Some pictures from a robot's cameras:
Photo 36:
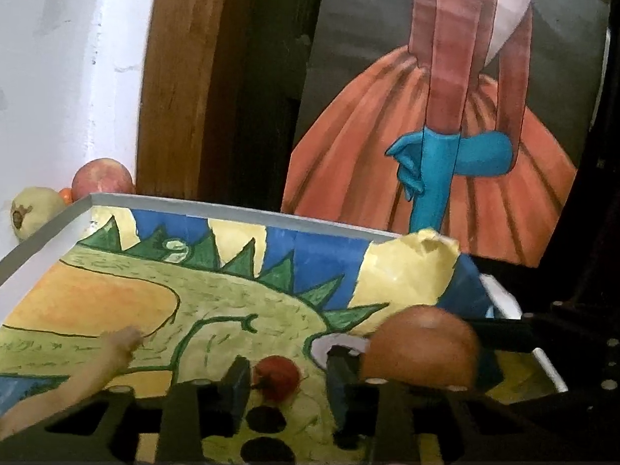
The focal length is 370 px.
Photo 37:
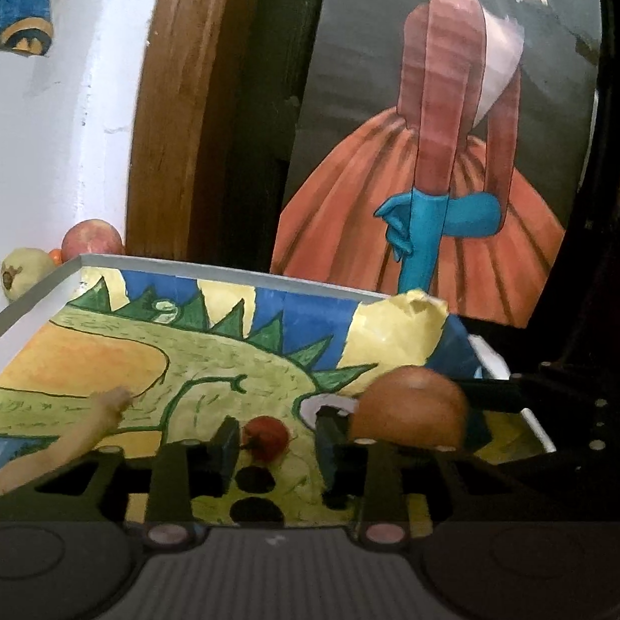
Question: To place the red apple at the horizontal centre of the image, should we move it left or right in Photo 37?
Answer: right

